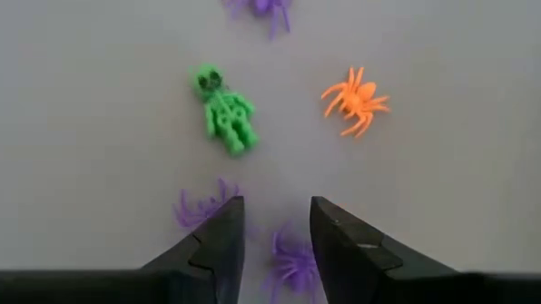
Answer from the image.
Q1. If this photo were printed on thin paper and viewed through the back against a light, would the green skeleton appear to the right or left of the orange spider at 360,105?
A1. right

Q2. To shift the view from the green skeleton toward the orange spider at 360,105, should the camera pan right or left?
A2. right

